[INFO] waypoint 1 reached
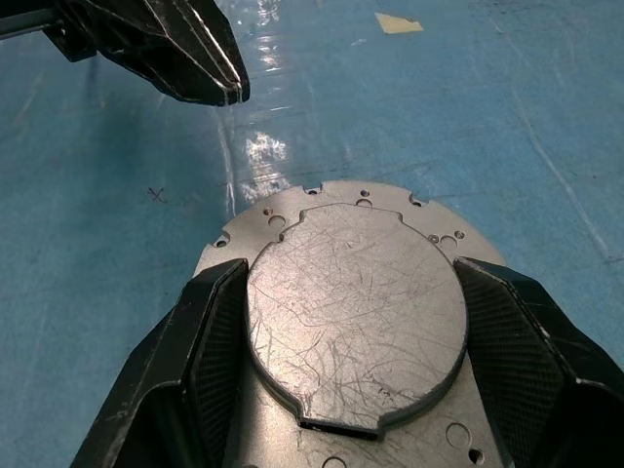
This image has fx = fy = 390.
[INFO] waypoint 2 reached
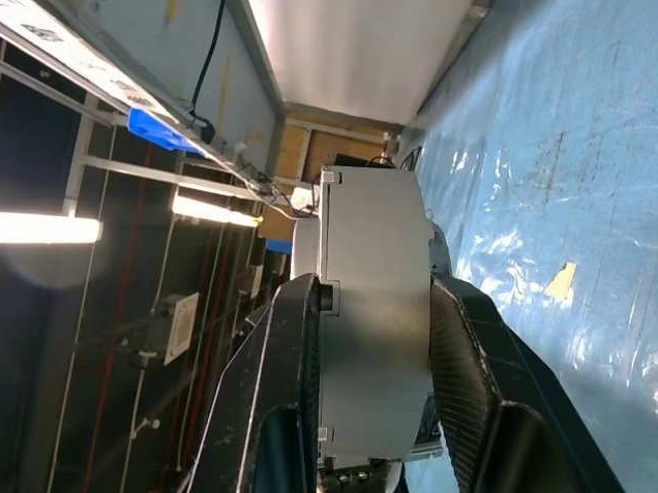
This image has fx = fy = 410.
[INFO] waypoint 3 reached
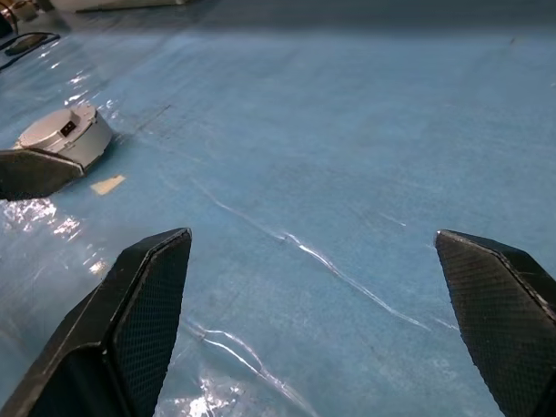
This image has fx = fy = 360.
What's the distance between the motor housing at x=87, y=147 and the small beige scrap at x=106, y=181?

Around 4.4 cm

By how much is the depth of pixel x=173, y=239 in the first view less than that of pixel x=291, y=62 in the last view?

23.3 cm

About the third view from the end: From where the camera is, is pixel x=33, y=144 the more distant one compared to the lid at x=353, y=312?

Yes

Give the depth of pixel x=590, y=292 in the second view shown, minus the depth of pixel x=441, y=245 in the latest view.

14.5 cm

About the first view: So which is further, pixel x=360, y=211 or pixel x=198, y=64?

Pixel x=360, y=211

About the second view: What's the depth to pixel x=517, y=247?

Around 35.5 cm

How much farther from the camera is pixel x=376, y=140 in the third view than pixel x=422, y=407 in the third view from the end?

18.0 cm

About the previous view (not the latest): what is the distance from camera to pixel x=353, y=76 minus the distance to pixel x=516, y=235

Around 69.3 cm

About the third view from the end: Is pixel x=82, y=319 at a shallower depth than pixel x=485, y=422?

No

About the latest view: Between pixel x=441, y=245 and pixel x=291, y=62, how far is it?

Around 34.1 cm

